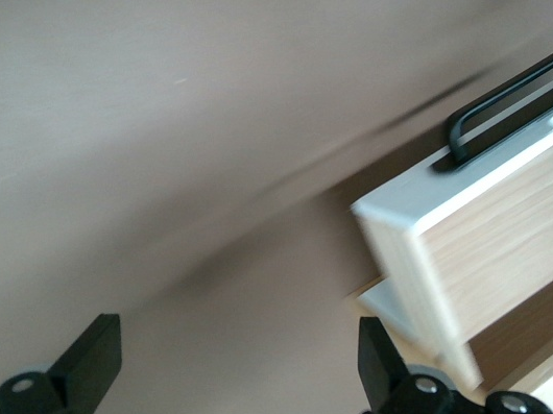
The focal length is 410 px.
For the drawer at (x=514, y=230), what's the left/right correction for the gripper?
Looks like 23.9cm right.
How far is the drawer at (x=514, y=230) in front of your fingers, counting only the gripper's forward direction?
Roughly 20.7cm ahead of the tips.
